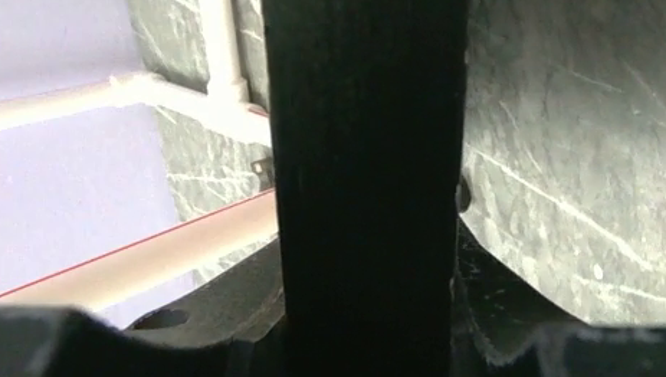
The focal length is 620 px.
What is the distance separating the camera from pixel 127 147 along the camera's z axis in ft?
2.475

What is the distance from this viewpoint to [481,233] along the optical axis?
0.395 meters

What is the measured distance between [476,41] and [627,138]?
101 millimetres

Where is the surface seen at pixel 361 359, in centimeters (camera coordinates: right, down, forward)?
(0.5, 2.4, 9.2)

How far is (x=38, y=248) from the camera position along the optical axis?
722mm

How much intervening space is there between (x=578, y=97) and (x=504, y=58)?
49 mm

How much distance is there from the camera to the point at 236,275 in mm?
97

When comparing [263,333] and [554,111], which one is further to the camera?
[554,111]

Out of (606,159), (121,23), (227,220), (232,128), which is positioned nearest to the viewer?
(606,159)

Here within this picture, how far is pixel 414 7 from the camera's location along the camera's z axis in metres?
0.072

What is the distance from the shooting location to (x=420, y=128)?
0.078 metres

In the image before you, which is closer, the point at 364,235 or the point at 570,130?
the point at 364,235

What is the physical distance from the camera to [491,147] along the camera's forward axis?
1.186ft

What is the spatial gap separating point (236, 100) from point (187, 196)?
242 millimetres

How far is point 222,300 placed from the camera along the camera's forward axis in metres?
0.088

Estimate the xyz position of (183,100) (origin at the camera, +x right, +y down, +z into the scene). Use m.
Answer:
(-0.143, -0.087, 0.620)

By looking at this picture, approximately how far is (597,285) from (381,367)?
0.283 m

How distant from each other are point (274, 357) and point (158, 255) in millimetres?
267

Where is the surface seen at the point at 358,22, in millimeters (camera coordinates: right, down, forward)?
(3, -20, 73)

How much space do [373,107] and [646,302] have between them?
29.6 centimetres

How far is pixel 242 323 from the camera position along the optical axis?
0.078 meters

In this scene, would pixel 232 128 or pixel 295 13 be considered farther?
pixel 232 128

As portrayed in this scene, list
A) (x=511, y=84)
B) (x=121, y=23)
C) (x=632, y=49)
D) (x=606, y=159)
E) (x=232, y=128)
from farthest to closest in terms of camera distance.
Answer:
(x=121, y=23) → (x=232, y=128) → (x=511, y=84) → (x=606, y=159) → (x=632, y=49)
